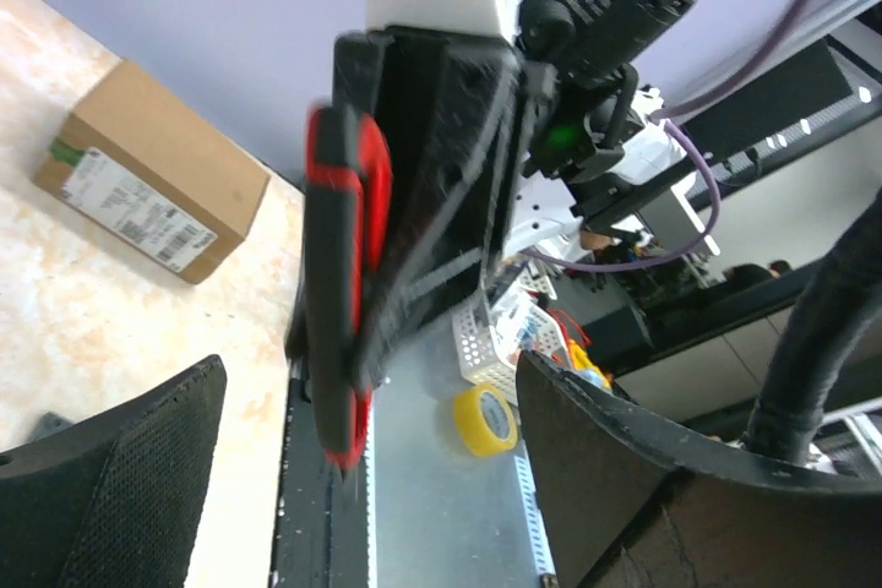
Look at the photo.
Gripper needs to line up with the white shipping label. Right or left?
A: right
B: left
B
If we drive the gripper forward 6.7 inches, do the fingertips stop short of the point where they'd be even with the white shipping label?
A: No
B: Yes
B
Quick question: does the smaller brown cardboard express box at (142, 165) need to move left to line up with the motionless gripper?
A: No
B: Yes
A
